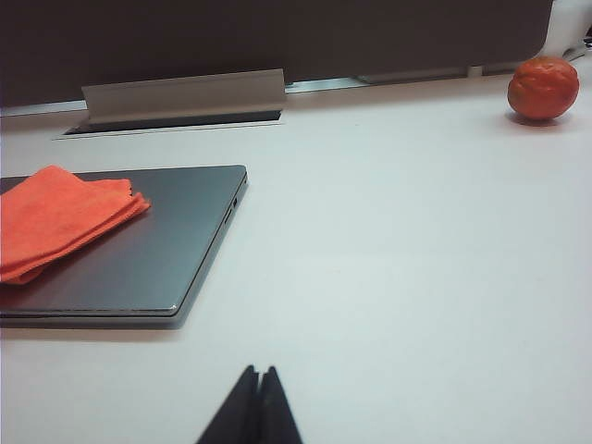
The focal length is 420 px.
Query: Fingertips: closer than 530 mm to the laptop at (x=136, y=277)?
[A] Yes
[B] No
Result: A
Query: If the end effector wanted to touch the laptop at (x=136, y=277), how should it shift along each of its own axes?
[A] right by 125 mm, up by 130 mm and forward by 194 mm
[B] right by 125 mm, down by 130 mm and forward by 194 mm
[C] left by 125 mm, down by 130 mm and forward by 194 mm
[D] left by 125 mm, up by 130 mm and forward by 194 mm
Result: C
